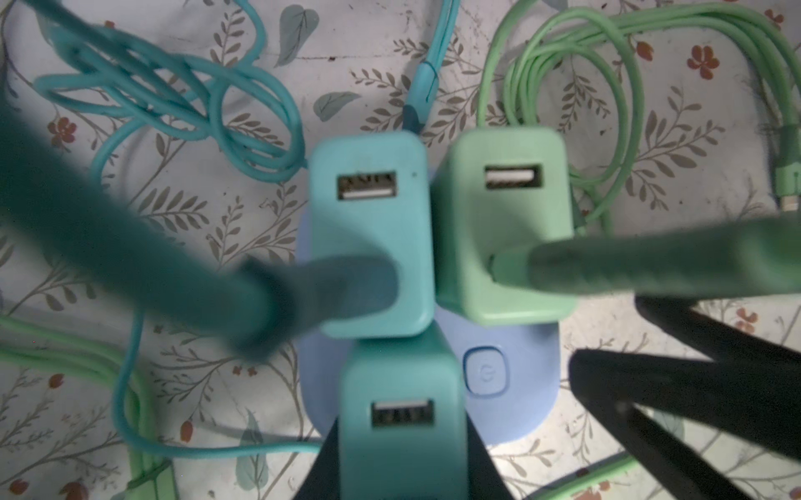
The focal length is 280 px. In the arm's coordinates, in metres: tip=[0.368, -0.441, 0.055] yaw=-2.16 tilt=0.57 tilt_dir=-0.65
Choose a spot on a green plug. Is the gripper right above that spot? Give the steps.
Green plug: at (503, 225)
Where the gripper would land: (398, 411)
Offset right in the picture: about 0.021 m
Offset up in the picture: about 0.051 m
Picture right, in the arm's axes = (cos(yaw), sin(yaw)) = (cos(-2.16), sin(-2.16)) = (-0.556, -0.831)
Picture up, in the arm's axes = (-sin(yaw), cos(yaw)) = (0.831, -0.556)
Move = offset right * picture right + offset up * picture up = 0.021 * (-0.556, -0.831) + 0.051 * (0.831, -0.556) = (0.031, -0.046) m
New position = tip + move = (0.368, -0.441) + (0.031, -0.046) = (0.399, -0.487) m
Distance to move = sqrt(0.031^2 + (-0.046)^2) = 0.055 m
Lined up (within 0.02 m)? 0.055 >= 0.02, so no
